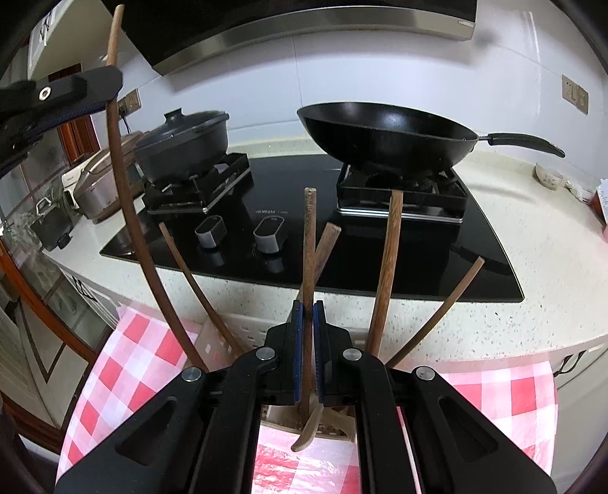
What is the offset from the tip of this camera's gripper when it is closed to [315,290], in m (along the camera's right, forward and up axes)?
(0.011, 0.135, -0.008)

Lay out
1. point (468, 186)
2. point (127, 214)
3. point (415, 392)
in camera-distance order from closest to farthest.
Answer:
point (415, 392)
point (127, 214)
point (468, 186)

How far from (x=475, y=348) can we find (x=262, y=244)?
0.279 metres

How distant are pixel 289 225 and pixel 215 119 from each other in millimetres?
254

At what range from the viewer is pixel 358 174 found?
1.128 feet

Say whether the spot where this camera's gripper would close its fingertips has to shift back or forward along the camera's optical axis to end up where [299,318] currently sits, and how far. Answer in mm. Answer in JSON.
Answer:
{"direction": "back", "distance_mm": 24}

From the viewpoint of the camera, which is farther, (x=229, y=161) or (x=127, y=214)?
(x=229, y=161)

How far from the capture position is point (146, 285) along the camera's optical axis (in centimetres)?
30.6

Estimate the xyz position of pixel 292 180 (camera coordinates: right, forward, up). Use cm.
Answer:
(-2.7, 48.9, 15.2)

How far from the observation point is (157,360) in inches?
12.04

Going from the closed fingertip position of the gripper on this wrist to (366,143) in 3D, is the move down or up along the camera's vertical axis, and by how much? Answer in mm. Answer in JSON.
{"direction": "up", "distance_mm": 164}

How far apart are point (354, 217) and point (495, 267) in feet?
0.753

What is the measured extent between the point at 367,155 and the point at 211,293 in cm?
26.5

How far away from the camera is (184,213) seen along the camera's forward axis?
1.486 feet

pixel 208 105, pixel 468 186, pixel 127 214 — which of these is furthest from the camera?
pixel 208 105

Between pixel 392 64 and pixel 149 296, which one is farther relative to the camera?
pixel 392 64

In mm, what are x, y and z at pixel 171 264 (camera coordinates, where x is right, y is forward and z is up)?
(-213, 332, -21)

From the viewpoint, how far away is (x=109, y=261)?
1.233 feet

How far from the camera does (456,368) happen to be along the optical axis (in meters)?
0.185

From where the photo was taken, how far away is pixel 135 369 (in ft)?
0.948

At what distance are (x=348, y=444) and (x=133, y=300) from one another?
1.176ft

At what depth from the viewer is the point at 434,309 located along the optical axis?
222 mm

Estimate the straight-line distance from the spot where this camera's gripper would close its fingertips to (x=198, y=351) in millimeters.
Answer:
115

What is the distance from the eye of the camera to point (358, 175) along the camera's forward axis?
34.3cm

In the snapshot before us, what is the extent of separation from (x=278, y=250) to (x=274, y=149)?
19.00 inches

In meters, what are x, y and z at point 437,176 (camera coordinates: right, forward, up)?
(0.212, 0.320, 0.120)

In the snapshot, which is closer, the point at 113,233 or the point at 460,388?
the point at 460,388
